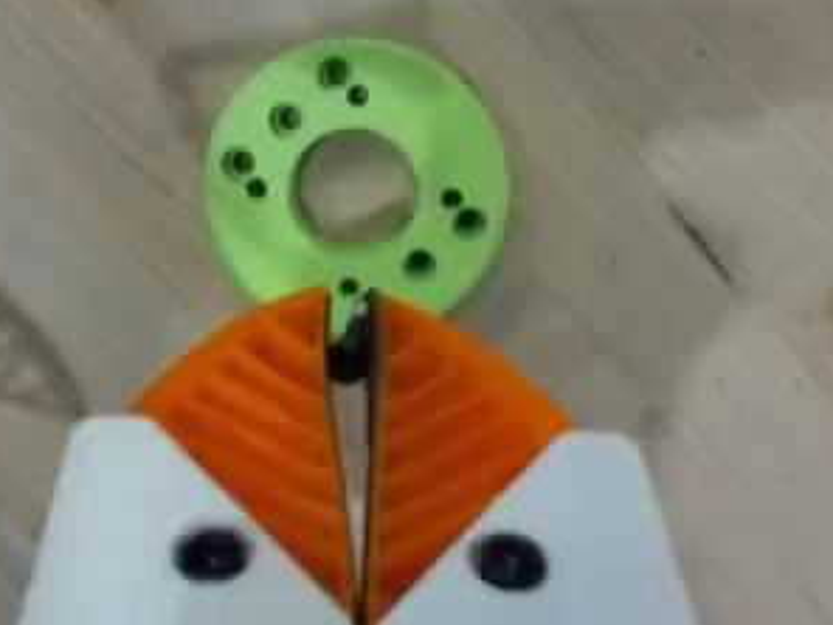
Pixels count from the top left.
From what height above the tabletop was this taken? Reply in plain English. It's 12.4 inches up.
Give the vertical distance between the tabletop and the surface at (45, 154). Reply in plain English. It's 0.0 inches up.
